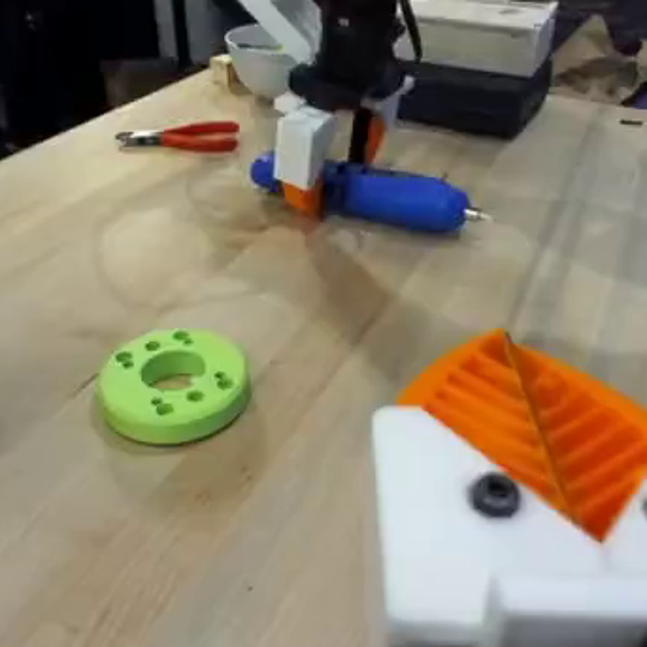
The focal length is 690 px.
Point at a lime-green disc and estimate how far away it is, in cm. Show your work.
Position in the image: (163, 415)
Edges: (99, 386), (248, 386)
Size in the image = 248 - 99 = 149 px
Real size: about 8.6 cm
Distance = focal length * real size / size in the image = 690 * 8.6 / 149 = 39.8 cm
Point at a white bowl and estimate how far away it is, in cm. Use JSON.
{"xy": [263, 65], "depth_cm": 81.9}
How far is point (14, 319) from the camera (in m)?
0.48
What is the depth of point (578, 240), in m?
0.60
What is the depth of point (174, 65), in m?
2.22
